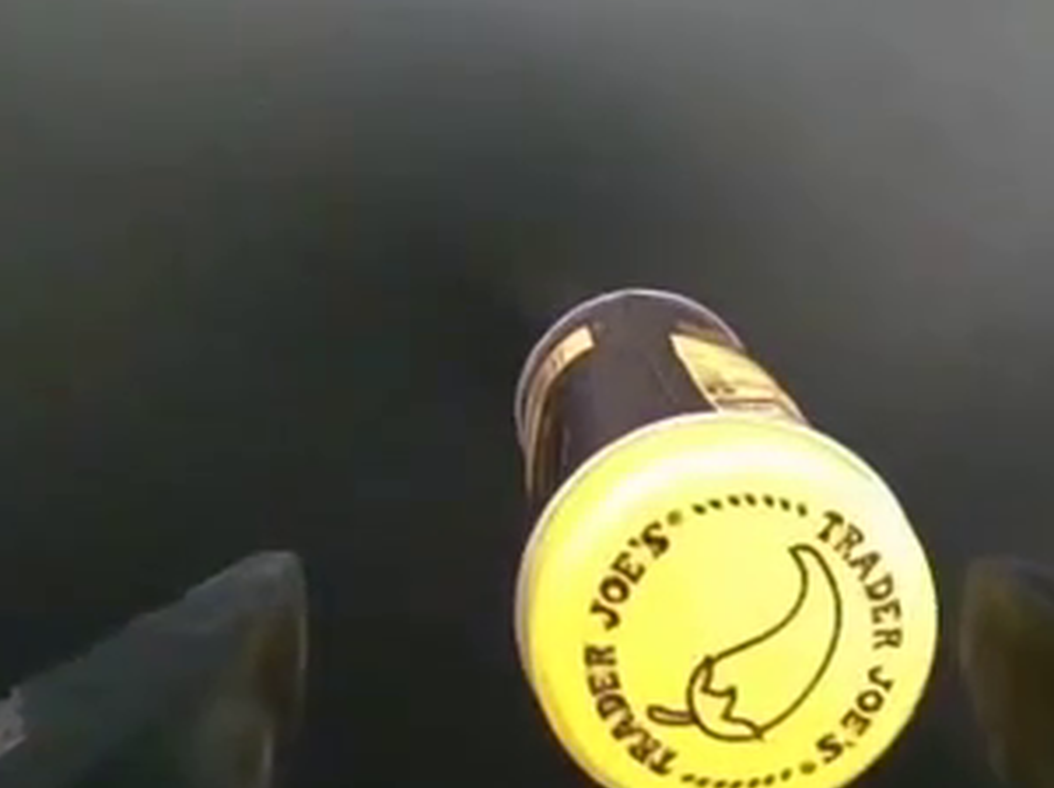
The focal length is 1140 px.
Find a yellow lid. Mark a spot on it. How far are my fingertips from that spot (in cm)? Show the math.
Where the fingertips would meet: pixel (644, 603), depth ≈ 10.9 cm
Yellow lid: pixel (726, 579), depth ≈ 13.3 cm
Forward = object depth - fingertip depth = 13.3 - 10.9 = 2.4 cm
Right of the fingertips ≈ 1.2 cm
Down from the fingertips ≈ 0.1 cm
Straight-line distance = sqrt(forward^2 + right^2 + down^2) = sqrt(2.4^2 + 1.2^2 + 0.1^2) = 2.7 cm
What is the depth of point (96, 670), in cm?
7.8
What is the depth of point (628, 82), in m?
0.223
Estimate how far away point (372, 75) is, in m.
0.222
